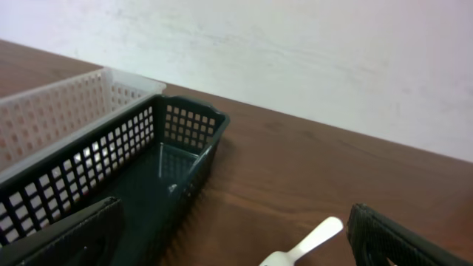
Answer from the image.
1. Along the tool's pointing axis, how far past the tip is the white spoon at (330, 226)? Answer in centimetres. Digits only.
17.2
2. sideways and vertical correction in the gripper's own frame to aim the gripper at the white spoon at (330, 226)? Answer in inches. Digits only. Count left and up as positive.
-5.1, -7.1
